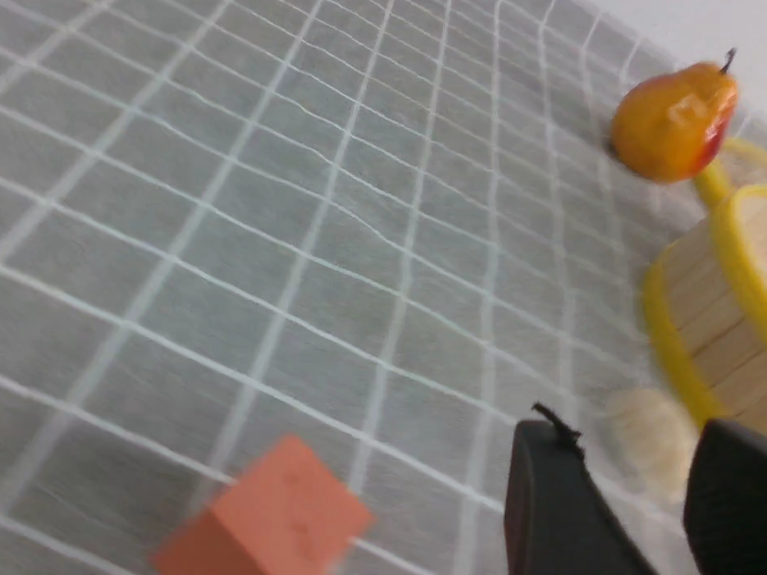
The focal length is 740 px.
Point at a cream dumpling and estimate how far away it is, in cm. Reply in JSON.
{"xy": [650, 440], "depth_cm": 33.6}
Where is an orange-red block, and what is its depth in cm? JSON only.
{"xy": [269, 521], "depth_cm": 18.8}
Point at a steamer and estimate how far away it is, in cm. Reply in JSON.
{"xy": [732, 312], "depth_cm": 38.4}
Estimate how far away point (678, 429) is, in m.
0.34
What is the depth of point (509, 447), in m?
0.30
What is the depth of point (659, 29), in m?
0.74
